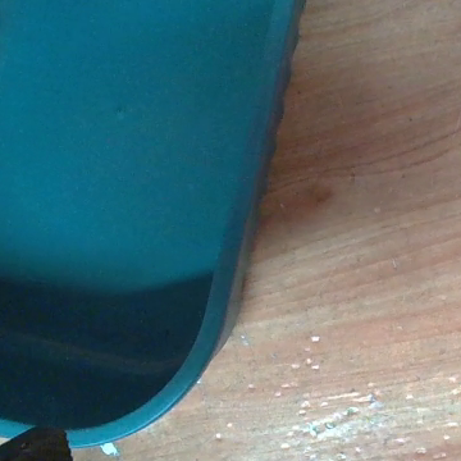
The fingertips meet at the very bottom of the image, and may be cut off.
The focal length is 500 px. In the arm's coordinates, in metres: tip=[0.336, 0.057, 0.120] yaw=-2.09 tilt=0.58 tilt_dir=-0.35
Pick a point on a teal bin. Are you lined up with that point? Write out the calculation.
Teal bin: pixel (87, 118)
Where the gripper would land: (337, 386)
Gap right in the picture ≈ -0.108 m
Gap up in the picture ≈ 0.117 m
Picture right, in the arm's axes = (cos(yaw), sin(yaw)) = (cos(-2.09), sin(-2.09)) = (-0.496, -0.868)
Picture up, in the arm's axes = (-sin(yaw), cos(yaw)) = (0.868, -0.496)
Move = gap right · picture right + gap up · picture up = -0.108 · (-0.496, -0.868) + 0.117 · (0.868, -0.496) = (0.155, 0.036) m
Target = tip + move = (0.336, 0.057) + (0.155, 0.036) = (0.491, 0.093) m
Length of the move = √(0.155² + 0.036²) = 0.159 m
Lined up (within 0.02 m)? 0.159 ≥ 0.02, so no
